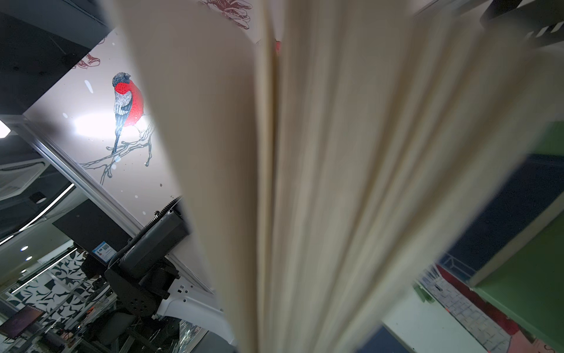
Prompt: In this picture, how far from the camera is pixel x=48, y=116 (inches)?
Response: 24.4 in

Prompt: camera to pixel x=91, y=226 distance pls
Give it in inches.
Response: 29.5 in

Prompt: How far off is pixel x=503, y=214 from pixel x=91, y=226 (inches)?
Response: 42.9 in

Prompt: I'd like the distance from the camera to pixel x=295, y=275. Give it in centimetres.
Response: 5.9 cm

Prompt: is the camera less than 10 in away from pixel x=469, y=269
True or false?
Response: True

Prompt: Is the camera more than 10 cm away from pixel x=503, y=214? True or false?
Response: True

